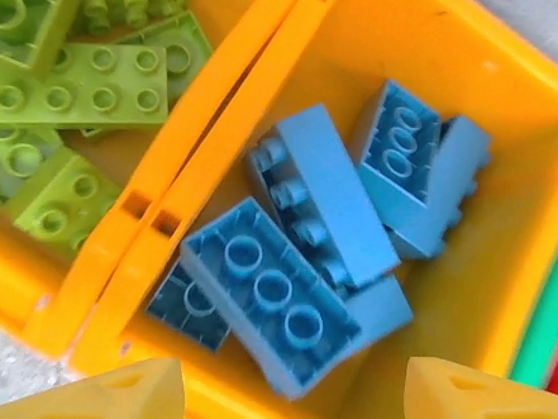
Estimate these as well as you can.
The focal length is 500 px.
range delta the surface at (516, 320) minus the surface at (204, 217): -51 millimetres.
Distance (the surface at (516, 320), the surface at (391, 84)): 109 millimetres.
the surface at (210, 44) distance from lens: 224 millimetres.
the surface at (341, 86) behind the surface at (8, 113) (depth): 56 millimetres.
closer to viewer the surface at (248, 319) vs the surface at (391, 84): The surface at (248, 319).
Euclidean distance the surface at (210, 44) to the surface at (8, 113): 90 millimetres.
